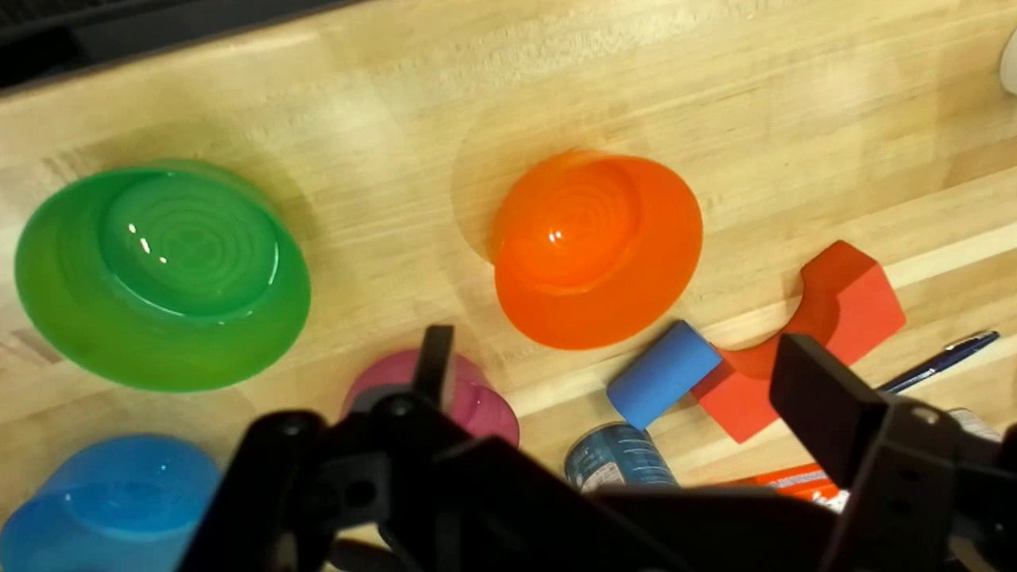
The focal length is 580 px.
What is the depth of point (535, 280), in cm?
36.0
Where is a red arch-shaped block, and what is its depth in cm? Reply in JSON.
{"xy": [854, 305], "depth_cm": 39.5}
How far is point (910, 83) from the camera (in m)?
0.361
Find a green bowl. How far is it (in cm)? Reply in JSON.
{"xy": [162, 275], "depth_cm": 30.4}
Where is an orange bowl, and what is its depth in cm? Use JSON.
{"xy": [601, 250], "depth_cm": 36.3}
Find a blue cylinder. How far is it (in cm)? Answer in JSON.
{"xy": [663, 374], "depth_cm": 39.3}
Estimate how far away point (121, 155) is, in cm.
27.3
